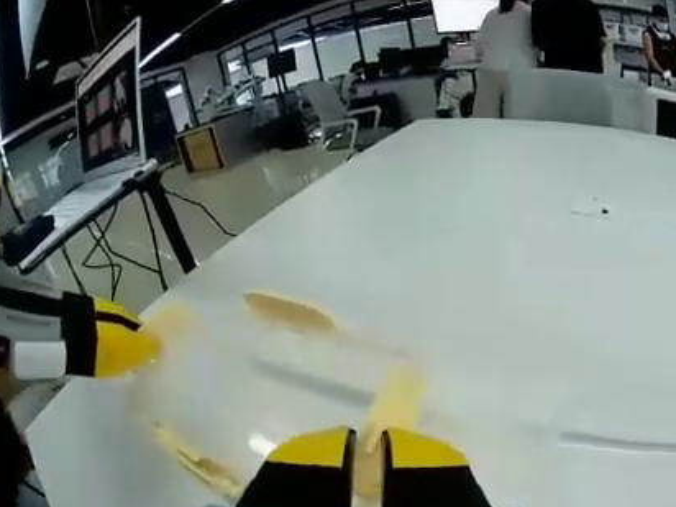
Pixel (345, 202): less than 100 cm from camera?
yes
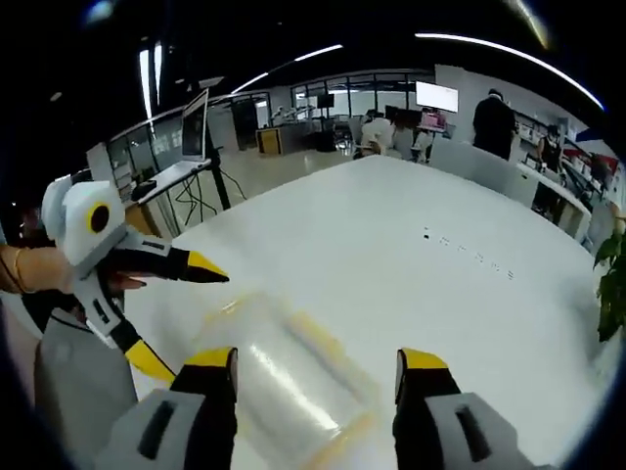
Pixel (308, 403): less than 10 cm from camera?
no
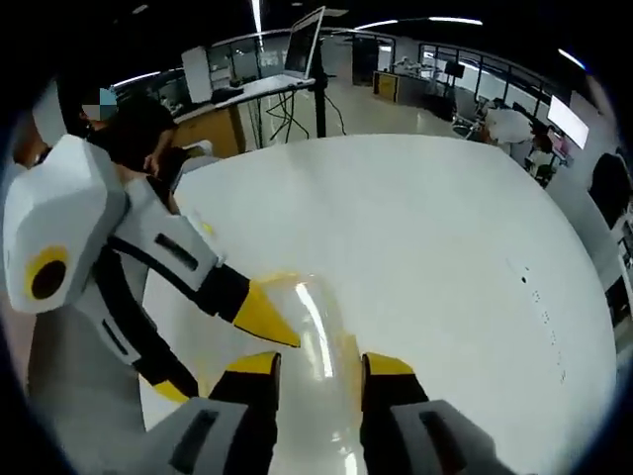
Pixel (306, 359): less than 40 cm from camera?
yes
